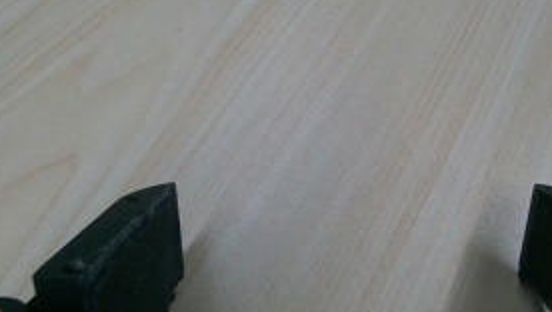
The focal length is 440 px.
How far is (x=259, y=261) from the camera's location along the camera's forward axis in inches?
4.15

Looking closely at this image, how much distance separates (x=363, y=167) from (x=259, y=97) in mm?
38

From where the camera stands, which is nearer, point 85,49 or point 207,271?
point 207,271

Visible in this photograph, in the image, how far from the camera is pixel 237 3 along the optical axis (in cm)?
15.3

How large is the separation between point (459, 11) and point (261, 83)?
0.239 feet

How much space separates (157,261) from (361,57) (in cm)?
9.0

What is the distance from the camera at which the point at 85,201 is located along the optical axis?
0.117 m

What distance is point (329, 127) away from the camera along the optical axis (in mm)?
124

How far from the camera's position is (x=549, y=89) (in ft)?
0.413

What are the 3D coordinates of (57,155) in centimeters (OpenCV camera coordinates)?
(-6.0, 0.0, 12.5)

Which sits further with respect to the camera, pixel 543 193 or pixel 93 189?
pixel 93 189

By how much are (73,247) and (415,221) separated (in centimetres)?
7.7

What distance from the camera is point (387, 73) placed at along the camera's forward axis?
0.133 m

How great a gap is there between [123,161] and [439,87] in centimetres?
9.4

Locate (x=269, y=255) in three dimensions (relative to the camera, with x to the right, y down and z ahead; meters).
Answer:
(-0.002, 0.024, 0.106)

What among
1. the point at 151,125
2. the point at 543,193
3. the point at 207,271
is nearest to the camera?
the point at 543,193

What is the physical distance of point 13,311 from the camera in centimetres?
6.2

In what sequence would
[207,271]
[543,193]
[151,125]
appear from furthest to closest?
[151,125] > [207,271] > [543,193]

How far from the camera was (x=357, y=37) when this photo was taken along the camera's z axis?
0.464 ft

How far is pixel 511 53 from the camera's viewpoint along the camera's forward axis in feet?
0.440

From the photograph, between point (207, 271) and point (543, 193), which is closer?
point (543, 193)

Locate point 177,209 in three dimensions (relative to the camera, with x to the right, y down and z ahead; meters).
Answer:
(-0.020, 0.011, 0.090)

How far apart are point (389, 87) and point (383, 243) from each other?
0.050 metres
